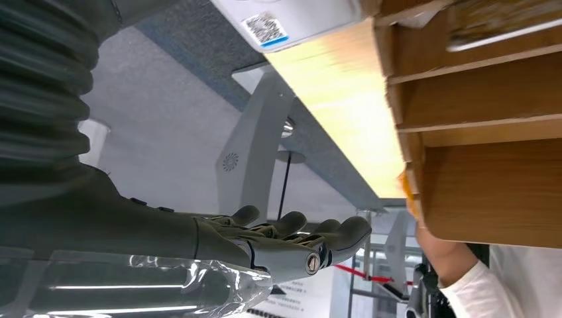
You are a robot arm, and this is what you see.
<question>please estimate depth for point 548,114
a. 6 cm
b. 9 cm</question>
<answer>b.</answer>
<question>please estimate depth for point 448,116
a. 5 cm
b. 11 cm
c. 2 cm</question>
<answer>b.</answer>
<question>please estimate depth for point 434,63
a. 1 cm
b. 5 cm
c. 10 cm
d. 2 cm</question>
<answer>c.</answer>
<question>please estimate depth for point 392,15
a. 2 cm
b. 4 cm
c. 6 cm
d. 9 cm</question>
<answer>d.</answer>
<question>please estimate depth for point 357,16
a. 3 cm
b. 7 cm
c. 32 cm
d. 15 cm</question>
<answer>d.</answer>
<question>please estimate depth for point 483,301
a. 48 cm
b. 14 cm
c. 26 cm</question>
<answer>a.</answer>
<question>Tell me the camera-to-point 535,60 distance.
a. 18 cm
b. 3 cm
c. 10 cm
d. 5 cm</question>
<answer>c.</answer>
